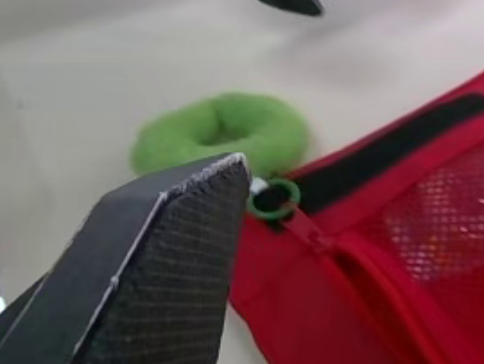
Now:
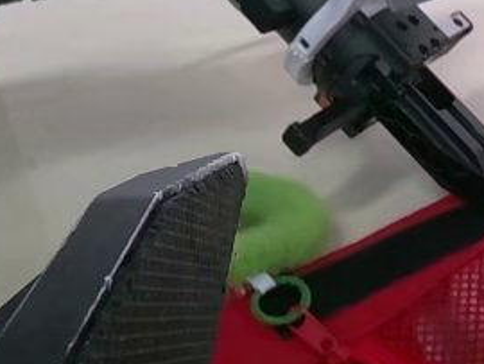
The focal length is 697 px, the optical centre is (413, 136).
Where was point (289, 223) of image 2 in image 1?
[272, 138]
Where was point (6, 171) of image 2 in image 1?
[3, 106]
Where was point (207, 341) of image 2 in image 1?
on the gripper
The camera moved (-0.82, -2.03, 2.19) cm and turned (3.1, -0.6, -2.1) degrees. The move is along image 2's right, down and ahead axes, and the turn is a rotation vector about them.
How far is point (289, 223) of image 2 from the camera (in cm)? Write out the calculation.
In image 1: (272, 138)
Lens distortion: small
With the camera's turn undone = (272, 138) rotated by (-3.1, 0.6, 2.1) degrees = (279, 171)
Parallax in y = 171 - 223 = -52 px
Pixels from centre = 171 - 136 = 35 px
Depth = (focal length * move down - pixels from centre * move ahead) / parallax = (697 * (-2.03) - 35 * 2.19) / (-52) = (-1414.91 - 76.65) / (-52) = -1491.56 / (-52) = 28.7 cm
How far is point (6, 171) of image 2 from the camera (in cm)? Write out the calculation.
In image 1: (3, 106)
Lens distortion: too large to triangulate
Estimated depth ≈ 32.9 cm
